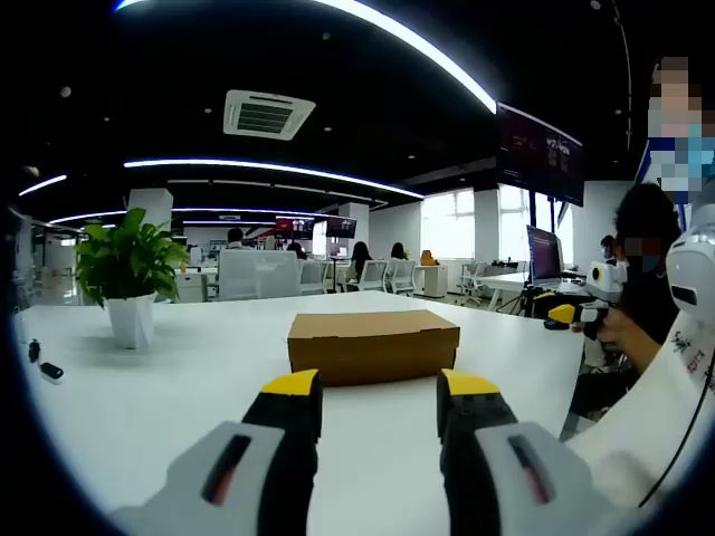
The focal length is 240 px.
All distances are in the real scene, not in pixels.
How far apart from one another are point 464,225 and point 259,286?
5.03 metres

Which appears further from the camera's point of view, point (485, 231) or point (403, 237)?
point (403, 237)

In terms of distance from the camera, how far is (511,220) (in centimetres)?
431.9

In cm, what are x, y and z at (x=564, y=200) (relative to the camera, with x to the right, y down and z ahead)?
(90.7, -33.7, 81.6)

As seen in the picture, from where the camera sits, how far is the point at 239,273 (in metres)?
1.07

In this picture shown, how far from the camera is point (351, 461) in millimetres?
194

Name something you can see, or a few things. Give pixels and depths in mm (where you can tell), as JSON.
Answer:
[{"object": "person", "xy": [648, 279]}, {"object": "white table", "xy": [168, 391]}, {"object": "brown cardboard shoe box", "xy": [373, 344], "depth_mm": 364}, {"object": "potted green plant", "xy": [129, 279]}]

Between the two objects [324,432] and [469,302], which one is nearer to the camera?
[324,432]

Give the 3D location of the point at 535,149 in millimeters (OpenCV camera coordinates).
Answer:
(690, -524, 735)

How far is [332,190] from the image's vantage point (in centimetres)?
517.3

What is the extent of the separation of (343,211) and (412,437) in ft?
18.13

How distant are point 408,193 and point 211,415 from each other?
5.56 meters

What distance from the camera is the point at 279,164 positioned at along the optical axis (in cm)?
365.4

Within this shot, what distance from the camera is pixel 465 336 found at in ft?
1.98

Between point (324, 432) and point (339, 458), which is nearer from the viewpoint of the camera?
point (339, 458)

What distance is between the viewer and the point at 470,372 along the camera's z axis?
0.40 m

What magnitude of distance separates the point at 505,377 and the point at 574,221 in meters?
4.58

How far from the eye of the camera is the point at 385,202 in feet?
18.31
